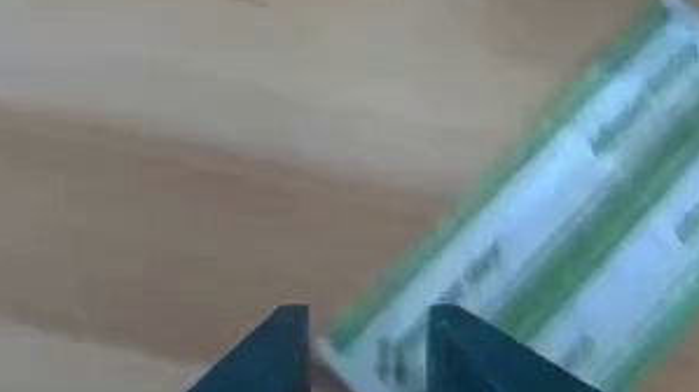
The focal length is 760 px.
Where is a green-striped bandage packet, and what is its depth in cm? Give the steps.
Position in the image: (616, 215)
Edges: (493, 168), (672, 342)
Span in pixels = √((672 - 493)² + (342 - 168)²) = 250 px
True span ≈ 4.1 cm
Distance from the camera = focal length · true span / span in pixels = 760 · 4.1 / 250 = 12.5 cm
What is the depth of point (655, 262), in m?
0.127
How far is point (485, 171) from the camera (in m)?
0.127
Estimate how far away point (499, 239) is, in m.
0.124
